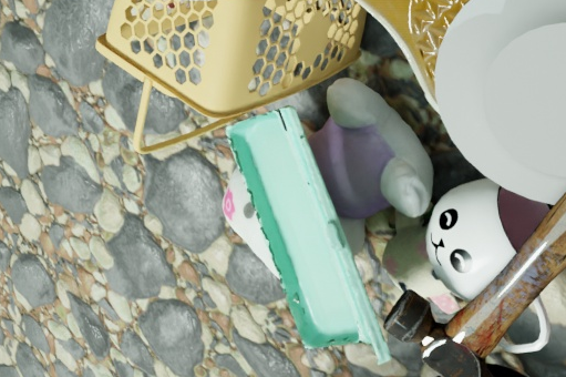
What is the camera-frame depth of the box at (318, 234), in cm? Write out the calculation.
Edge pixels: (282, 108), (380, 362)
Real size parallel to the image plane ~ 20.1 cm
Size in pixels = sqrt((380 - 282)**2 + (362 - 108)**2) = 272 px
Focal length ~ 1020 px
Depth = focal length * real size / size in pixels = 1020 * 20.1 / 272 = 75.4 cm
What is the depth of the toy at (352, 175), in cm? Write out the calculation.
Edge pixels: (257, 257), (406, 123)
Real size parallel to the image plane ~ 16.2 cm
Size in pixels = sqrt((406 - 257)**2 + (257 - 123)**2) = 200 px
Depth = focal length * real size / size in pixels = 1020 * 16.2 / 200 = 82.6 cm
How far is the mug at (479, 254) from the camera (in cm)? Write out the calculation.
Edge pixels: (504, 189), (505, 351)
Real size parallel to the image plane ~ 11.4 cm
Size in pixels = sqrt((505 - 504)**2 + (351 - 189)**2) = 162 px
Depth = focal length * real size / size in pixels = 1020 * 11.4 / 162 = 71.8 cm
